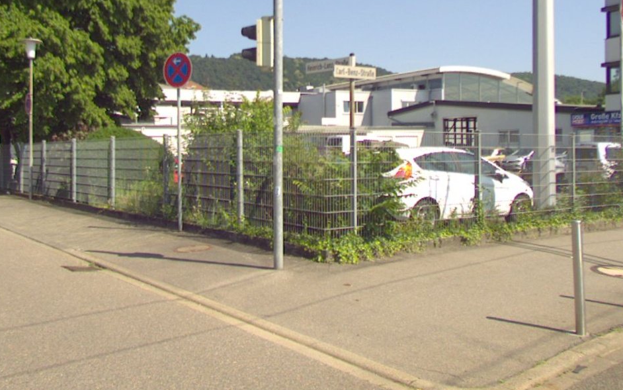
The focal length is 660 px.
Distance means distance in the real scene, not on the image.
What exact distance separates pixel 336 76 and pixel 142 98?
1815 cm

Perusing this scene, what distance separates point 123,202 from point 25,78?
24.7ft

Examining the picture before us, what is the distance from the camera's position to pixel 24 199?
18582mm

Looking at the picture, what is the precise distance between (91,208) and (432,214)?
809 centimetres

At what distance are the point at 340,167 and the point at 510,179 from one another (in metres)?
2.65

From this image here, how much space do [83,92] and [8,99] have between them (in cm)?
243

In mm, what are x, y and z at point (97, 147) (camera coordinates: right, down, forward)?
(-5276, -1123, 15703)

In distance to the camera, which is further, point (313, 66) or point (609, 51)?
point (609, 51)

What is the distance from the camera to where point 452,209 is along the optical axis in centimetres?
1030

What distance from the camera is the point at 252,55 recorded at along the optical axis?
25.4 feet

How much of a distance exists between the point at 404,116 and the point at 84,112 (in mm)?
45077

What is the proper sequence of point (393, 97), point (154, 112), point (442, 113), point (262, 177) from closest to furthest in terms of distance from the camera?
1. point (262, 177)
2. point (154, 112)
3. point (442, 113)
4. point (393, 97)

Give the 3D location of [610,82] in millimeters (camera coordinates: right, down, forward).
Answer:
(18650, -6982, 44047)

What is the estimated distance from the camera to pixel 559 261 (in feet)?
29.7

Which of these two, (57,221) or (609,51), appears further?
(609,51)

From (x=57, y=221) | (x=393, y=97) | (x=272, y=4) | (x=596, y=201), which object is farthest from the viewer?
(x=393, y=97)

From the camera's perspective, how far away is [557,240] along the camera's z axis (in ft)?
34.9

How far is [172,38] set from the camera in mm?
23207

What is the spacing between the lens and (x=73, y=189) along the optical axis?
1556 cm

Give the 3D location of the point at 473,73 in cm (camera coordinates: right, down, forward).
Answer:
(1874, -1385, 7951)

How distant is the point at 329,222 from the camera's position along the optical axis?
32.3ft

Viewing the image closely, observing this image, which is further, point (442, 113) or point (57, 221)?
point (442, 113)

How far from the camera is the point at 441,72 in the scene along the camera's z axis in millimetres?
76227
